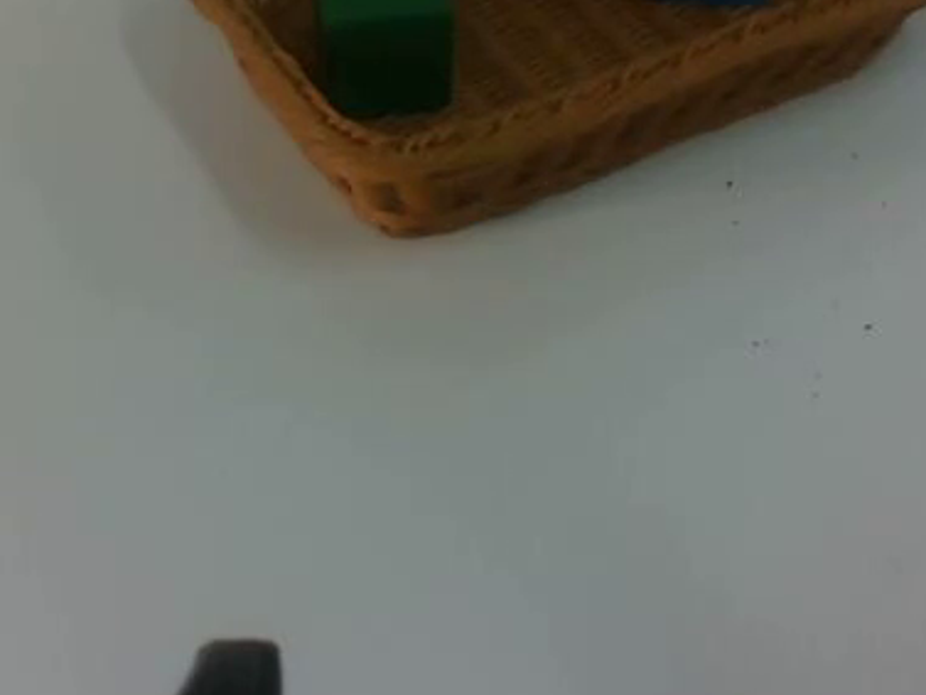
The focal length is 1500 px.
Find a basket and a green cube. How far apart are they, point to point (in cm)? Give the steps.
Basket: at (561, 114), depth ≈ 52.1 cm
Green cube: at (386, 6), depth ≈ 56.8 cm
Difference in the image plane ≈ 7.5 cm
Depth difference = 56.8 − 52.1 = 4.7 cm
Straight-line distance = √(difference in the image plane² + depth difference²) = √(7.5² + 4.7²) = 8.9 cm
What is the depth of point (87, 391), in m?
0.529
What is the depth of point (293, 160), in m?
0.607
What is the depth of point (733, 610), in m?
0.461
